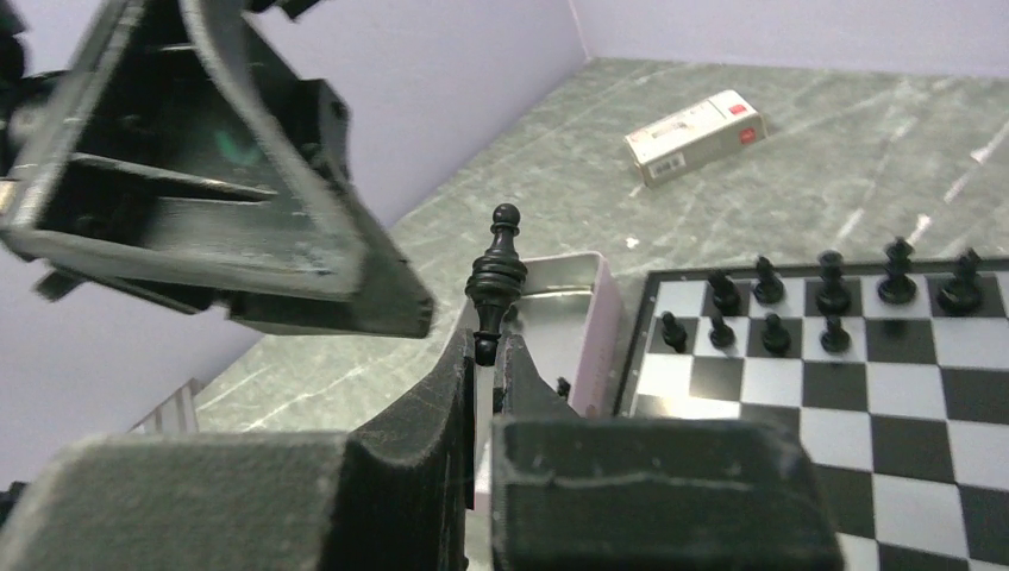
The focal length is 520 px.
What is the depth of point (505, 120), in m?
0.743
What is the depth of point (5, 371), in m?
0.525
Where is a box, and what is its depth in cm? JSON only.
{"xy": [702, 133], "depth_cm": 46.5}
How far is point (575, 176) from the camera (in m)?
0.569
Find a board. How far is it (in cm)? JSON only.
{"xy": [891, 407], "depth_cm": 26.6}
